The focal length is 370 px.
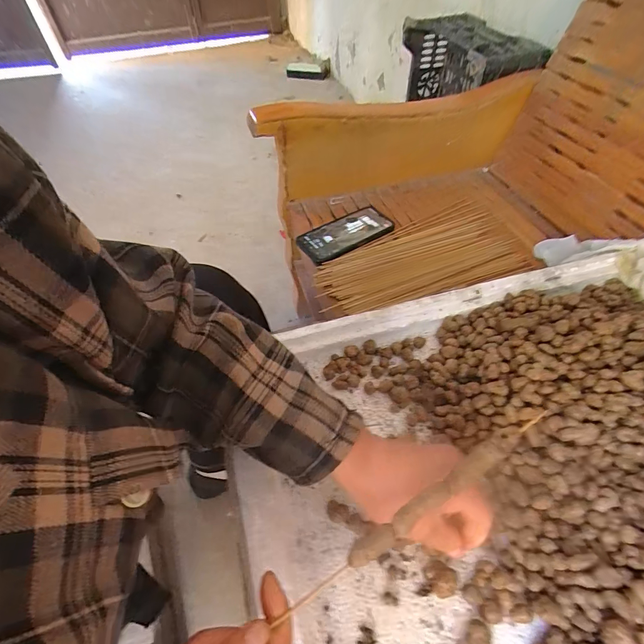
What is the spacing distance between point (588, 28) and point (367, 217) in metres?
0.459

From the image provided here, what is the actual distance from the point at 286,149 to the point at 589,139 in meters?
0.493

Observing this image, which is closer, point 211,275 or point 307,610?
point 307,610

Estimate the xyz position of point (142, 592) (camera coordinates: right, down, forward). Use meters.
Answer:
(-0.150, 0.225, 0.309)

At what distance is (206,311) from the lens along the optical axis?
296 millimetres

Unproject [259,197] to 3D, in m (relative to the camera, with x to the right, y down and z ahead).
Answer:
(-0.235, -0.464, 1.389)

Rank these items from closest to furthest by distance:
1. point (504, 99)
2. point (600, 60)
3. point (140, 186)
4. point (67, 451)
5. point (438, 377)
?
point (67, 451), point (438, 377), point (600, 60), point (504, 99), point (140, 186)

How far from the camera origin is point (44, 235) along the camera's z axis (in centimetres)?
15.7

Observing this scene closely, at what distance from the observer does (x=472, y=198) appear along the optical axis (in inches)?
28.02

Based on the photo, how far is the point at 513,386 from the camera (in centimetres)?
37.1

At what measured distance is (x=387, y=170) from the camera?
727 millimetres

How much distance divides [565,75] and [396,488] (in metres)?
0.751

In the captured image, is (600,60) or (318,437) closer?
(318,437)

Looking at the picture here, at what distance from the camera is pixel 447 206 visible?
0.689m

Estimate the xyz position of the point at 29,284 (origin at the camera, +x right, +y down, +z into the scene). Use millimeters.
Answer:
(-123, -16, 156)

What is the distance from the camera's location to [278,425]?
26.4cm

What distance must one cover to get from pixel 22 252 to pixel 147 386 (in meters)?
0.151

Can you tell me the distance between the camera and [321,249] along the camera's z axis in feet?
2.031

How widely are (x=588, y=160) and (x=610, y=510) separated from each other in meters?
0.534

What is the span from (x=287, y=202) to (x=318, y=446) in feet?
1.894

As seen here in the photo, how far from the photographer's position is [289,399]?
0.901ft

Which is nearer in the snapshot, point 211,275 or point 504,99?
point 211,275

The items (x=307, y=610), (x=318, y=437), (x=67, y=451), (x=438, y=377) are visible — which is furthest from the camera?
(x=438, y=377)
